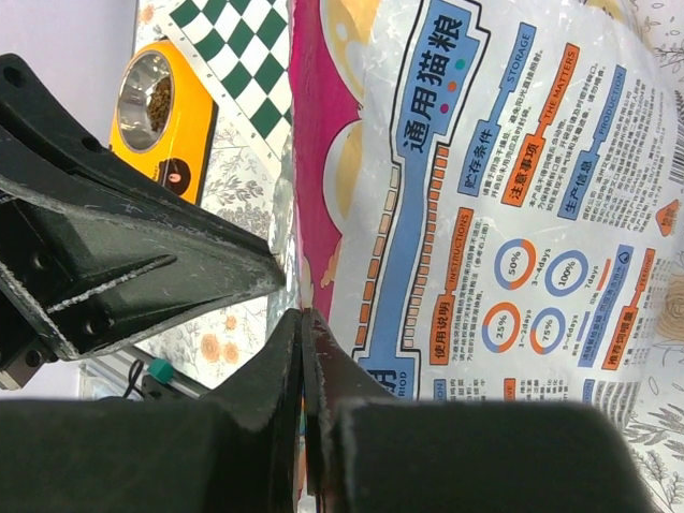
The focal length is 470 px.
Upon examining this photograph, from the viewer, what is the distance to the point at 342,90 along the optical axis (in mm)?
158

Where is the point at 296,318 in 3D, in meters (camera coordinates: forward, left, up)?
(0.134, 0.013, -0.018)

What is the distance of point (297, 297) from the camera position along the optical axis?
0.488 feet

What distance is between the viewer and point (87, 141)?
160 mm

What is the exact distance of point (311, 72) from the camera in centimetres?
14.8

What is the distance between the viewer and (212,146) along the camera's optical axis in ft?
1.990

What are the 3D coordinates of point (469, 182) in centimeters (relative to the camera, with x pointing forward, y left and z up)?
(20.2, -5.4, 3.1)

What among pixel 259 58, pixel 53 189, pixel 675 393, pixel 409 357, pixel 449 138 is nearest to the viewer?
pixel 53 189

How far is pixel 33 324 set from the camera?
154mm

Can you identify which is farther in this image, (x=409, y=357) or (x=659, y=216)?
(x=659, y=216)

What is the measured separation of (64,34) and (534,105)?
0.775 m

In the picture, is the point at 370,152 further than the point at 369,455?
Yes

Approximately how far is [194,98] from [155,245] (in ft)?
1.641

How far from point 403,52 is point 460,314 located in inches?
4.69

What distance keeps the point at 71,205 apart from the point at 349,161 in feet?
0.301

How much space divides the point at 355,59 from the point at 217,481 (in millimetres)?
153

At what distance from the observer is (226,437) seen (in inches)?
1.35

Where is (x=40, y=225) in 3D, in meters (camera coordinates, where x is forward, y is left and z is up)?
(0.148, 0.102, 0.010)

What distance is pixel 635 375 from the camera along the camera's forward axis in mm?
275

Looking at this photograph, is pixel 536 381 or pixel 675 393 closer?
pixel 536 381

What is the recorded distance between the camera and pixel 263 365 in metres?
0.096

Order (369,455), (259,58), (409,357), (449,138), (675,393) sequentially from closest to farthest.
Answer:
(369,455)
(449,138)
(409,357)
(675,393)
(259,58)

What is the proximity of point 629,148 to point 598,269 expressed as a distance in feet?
0.198
